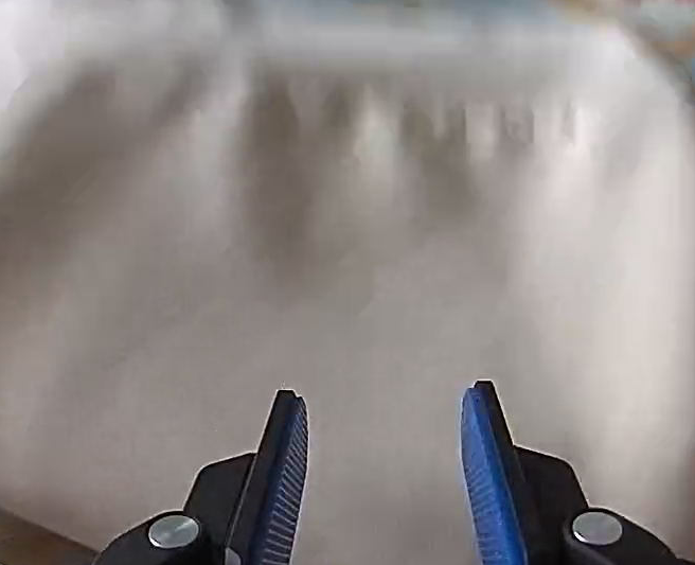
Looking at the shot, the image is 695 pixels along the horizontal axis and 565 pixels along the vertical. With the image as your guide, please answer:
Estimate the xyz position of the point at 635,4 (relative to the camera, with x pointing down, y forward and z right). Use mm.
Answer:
(-157, 319, 162)

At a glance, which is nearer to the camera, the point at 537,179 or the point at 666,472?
the point at 666,472

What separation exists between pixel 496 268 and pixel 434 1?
0.697 ft

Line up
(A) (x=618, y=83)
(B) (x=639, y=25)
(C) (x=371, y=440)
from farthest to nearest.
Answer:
(B) (x=639, y=25) → (A) (x=618, y=83) → (C) (x=371, y=440)

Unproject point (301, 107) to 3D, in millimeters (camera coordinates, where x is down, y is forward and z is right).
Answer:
(-63, 228, -17)

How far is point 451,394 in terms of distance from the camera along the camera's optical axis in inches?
6.66

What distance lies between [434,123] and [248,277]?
0.09 meters

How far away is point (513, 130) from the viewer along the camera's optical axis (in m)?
0.23

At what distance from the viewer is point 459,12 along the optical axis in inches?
13.14

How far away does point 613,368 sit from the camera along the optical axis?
6.46 inches

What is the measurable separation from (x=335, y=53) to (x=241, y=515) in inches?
8.21

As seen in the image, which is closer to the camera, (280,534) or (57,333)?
(280,534)

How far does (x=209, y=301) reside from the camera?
0.18m

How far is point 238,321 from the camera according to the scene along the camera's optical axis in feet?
0.59

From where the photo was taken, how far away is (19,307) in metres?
0.17

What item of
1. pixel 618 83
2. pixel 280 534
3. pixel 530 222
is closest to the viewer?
pixel 280 534

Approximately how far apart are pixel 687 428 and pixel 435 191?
0.11 meters

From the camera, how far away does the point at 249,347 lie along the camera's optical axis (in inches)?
6.87

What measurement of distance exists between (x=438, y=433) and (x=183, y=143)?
0.418 ft

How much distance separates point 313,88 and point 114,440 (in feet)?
0.48

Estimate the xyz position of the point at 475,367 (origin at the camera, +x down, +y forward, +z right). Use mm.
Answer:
(23, 173, 34)

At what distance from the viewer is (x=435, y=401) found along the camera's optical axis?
16.8 centimetres

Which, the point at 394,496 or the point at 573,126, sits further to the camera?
the point at 573,126
